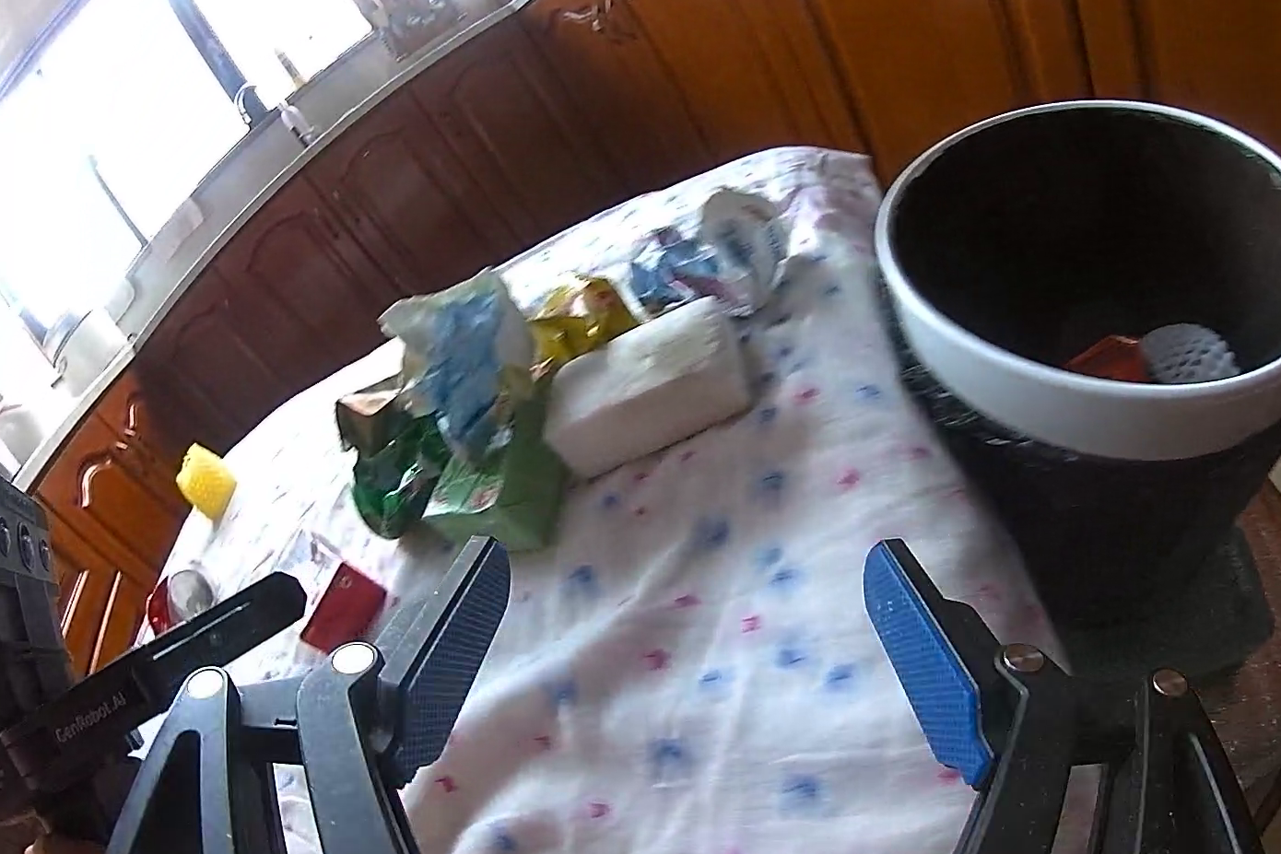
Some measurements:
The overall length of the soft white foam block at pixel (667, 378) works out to 8.3 cm.
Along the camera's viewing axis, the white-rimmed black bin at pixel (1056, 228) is 25.4 cm out.
